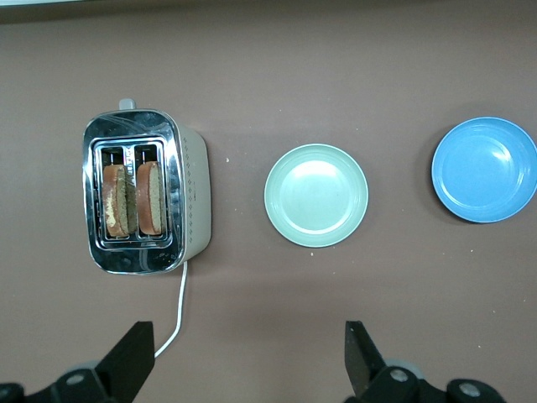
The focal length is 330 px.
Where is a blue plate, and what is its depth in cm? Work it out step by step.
Pixel: (485, 159)
Edges: (484, 117), (484, 222)
Size in pixels = 222 - 117 = 105 px
Real size ≈ 19.5 cm
Distance from the camera = focal length * real size / size in pixels = 330 * 19.5 / 105 = 61.3 cm
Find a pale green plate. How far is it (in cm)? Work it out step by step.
Pixel: (315, 188)
Edges: (280, 159), (353, 232)
Size in pixels = sqrt((353 - 280)^2 + (232 - 159)^2) = 103 px
Real size ≈ 19.8 cm
Distance from the camera = focal length * real size / size in pixels = 330 * 19.8 / 103 = 63.4 cm
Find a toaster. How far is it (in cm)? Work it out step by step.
Pixel: (131, 136)
Edges: (144, 109), (149, 273)
Size in pixels = sqrt((149 - 144)^2 + (273 - 109)^2) = 164 px
Real size ≈ 24.4 cm
Distance from the camera = focal length * real size / size in pixels = 330 * 24.4 / 164 = 49.1 cm
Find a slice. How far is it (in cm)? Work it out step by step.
Pixel: (148, 176)
Edges: (149, 162), (149, 234)
Size in pixels = 234 - 162 = 72 px
Real size ≈ 10.1 cm
Distance from the camera = focal length * real size / size in pixels = 330 * 10.1 / 72 = 46.3 cm
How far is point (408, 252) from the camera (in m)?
0.64
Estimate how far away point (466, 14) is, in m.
0.62
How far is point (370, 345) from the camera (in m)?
0.12
